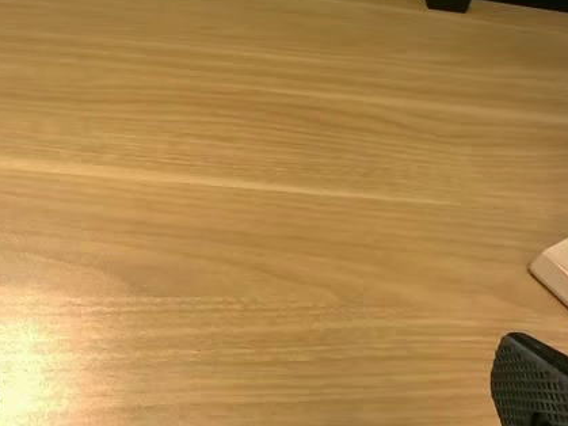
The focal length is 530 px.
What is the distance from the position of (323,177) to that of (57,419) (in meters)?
0.203

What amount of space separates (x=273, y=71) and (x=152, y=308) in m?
0.237

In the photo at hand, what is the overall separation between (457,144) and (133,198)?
237 mm

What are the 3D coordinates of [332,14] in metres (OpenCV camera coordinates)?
(0.047, -0.194, 0.514)

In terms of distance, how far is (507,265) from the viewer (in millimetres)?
315

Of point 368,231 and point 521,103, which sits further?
point 521,103

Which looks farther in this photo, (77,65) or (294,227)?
(77,65)

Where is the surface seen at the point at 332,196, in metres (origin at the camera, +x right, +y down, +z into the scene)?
(0.029, -0.011, 0.324)

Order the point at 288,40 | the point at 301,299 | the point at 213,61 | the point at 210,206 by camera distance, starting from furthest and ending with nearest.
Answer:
the point at 288,40 → the point at 213,61 → the point at 210,206 → the point at 301,299

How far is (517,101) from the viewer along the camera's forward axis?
18.14 inches

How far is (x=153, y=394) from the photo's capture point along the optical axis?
0.707ft

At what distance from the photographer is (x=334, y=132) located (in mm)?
373

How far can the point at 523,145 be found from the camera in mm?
411

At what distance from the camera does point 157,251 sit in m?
0.266

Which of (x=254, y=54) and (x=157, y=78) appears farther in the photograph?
(x=254, y=54)

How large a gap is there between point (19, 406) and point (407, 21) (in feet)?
1.600

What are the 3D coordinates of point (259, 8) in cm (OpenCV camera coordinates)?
(-2.3, -19.2, 48.9)

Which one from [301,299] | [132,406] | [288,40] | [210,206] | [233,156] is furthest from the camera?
[288,40]

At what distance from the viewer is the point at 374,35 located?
0.496 meters

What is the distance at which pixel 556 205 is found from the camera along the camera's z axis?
14.40 inches

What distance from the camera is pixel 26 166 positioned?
0.939 ft

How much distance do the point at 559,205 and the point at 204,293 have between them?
250mm

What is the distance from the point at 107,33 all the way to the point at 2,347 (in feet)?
0.913
